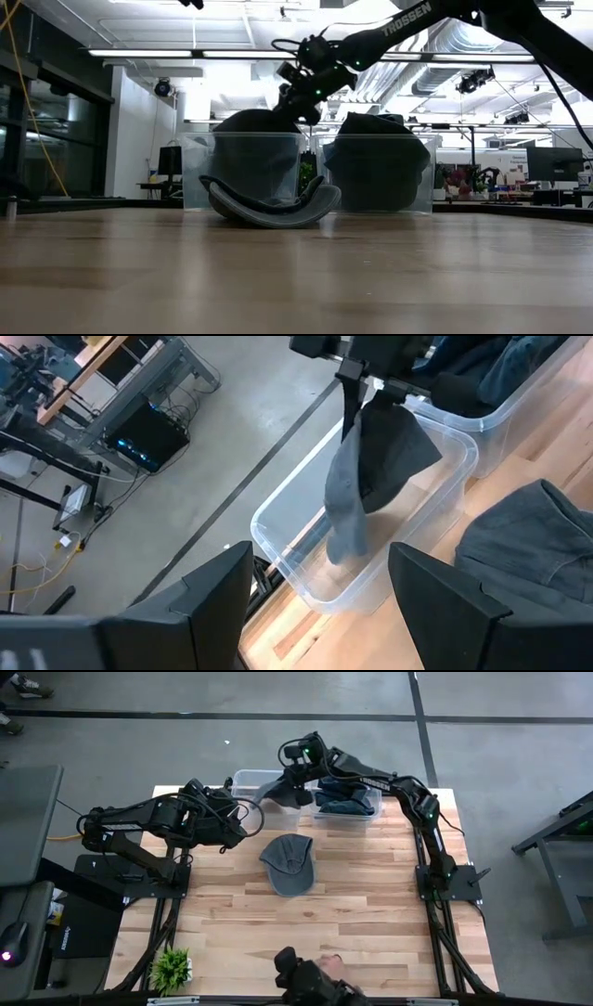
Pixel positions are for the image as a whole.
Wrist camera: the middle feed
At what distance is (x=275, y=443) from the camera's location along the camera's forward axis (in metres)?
2.095

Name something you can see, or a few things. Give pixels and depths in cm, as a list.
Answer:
- grey hat (372, 466): 30.8 cm

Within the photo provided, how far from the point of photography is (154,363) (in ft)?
8.312

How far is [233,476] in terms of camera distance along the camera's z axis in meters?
2.146

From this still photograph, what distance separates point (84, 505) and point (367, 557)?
3.170 meters

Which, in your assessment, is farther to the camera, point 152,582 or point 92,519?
point 92,519

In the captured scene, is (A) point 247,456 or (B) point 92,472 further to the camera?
(B) point 92,472

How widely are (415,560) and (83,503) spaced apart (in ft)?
11.169

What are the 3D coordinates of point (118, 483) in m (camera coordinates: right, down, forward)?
(-1.775, -0.223, 2.928)

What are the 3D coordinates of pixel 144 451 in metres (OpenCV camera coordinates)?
(-1.337, -0.477, 2.580)

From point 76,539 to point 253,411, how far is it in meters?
2.075

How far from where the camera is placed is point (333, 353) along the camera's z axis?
30.8cm

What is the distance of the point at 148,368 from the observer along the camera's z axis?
8.227 ft

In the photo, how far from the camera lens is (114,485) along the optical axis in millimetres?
2929

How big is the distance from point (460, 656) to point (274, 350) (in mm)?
3033

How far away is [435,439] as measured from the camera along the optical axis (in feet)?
1.164

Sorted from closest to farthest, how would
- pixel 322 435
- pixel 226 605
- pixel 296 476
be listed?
pixel 226 605, pixel 296 476, pixel 322 435

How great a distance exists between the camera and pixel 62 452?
2.738 m
